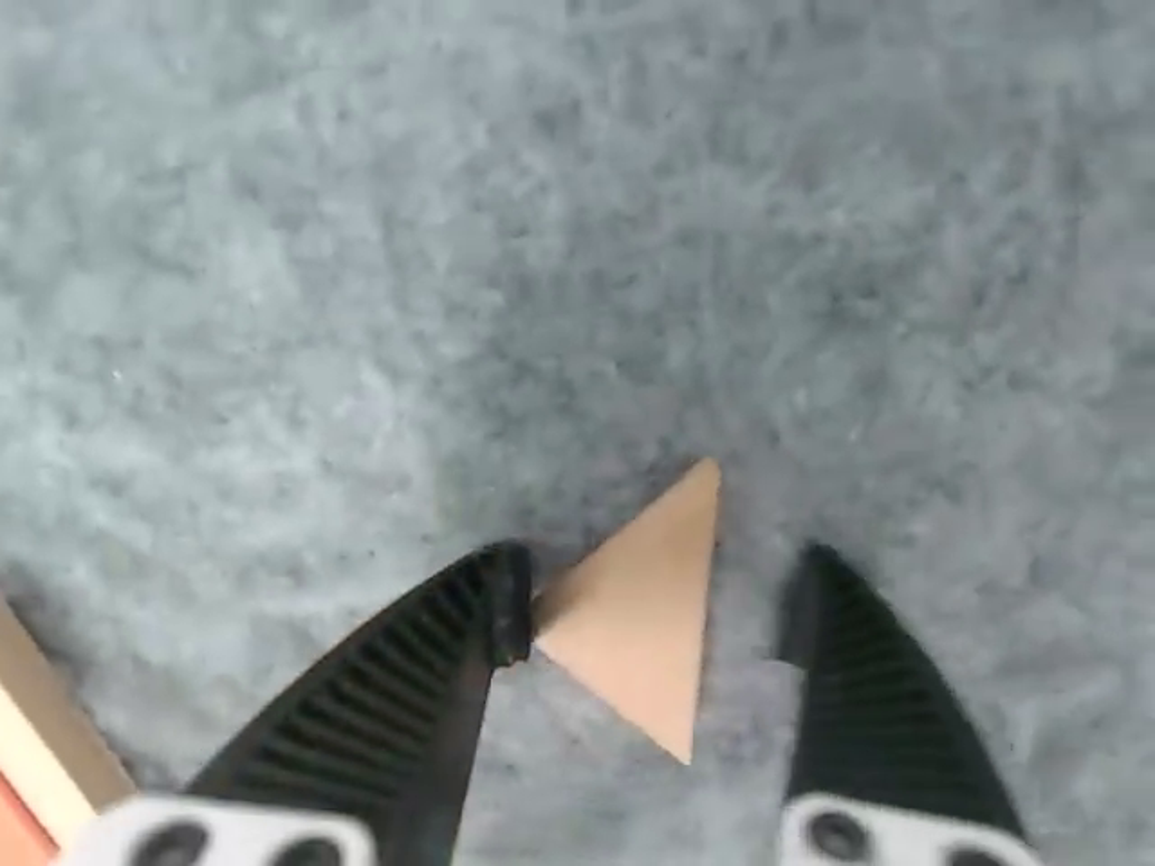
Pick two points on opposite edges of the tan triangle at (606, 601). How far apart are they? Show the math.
Actual size ≈ 2.3 cm
Edges: (541, 595), (706, 612)
Size in the image = √((706 - 541)² + (612 - 595)²) = 166 px
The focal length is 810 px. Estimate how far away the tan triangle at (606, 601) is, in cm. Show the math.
Distance from the camera = focal length × actual size / size in the image = 810 × 2.3 / 166 = 11.2 cm
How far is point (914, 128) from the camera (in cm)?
9.2
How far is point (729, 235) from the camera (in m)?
0.10
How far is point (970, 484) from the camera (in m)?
0.11
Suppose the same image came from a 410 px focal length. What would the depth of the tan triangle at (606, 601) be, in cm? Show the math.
Distance from the camera = focal length × actual size / size in the image = 410 × 2.3 / 166 = 5.7 cm
